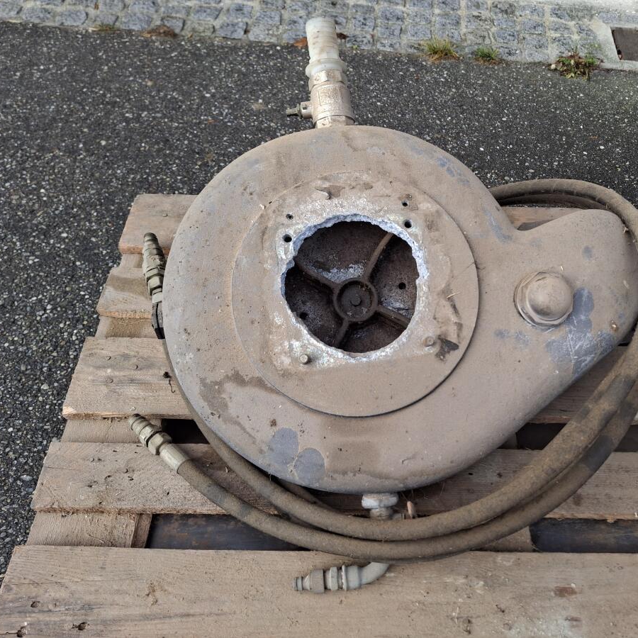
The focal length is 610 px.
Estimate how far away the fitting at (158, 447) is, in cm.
86.7
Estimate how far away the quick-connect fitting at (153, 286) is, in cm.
100.8
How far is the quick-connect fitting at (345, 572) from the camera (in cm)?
77.7
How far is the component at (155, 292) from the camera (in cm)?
100.8
